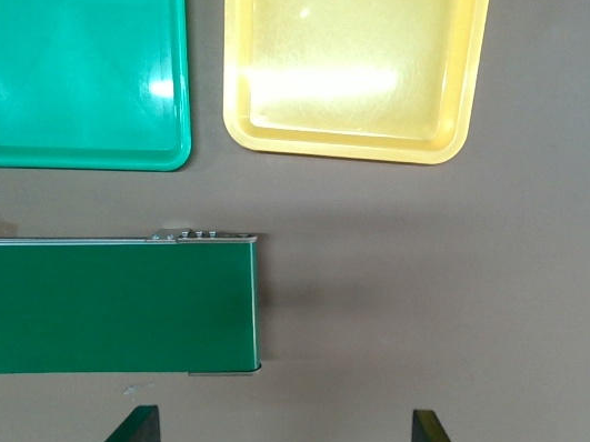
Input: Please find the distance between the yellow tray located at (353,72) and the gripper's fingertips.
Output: 41.2 centimeters
